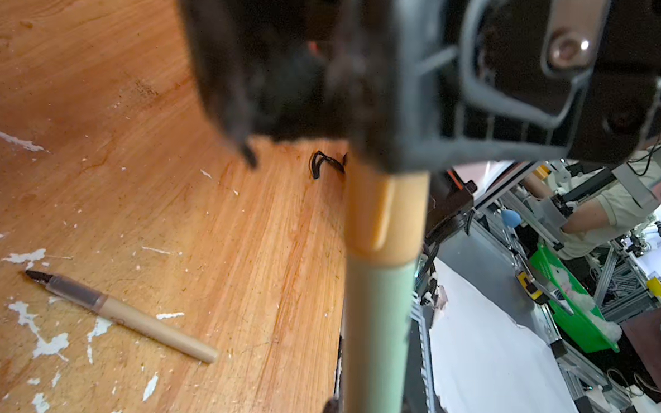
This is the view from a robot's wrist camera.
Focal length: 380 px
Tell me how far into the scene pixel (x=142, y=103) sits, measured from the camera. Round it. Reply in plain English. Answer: I'd estimate 0.39 m.
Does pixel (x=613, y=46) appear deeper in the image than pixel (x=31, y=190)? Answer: No.
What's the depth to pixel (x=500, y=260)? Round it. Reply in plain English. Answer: 0.81 m, roughly.
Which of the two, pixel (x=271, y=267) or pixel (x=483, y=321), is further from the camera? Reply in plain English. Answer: Pixel (x=483, y=321), it's more distant.
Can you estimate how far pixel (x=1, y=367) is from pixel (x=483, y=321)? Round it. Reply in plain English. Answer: It comes to 0.57 m.
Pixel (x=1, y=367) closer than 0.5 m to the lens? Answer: Yes.
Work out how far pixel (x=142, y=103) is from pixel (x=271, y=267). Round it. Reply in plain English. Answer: Just about 0.20 m.
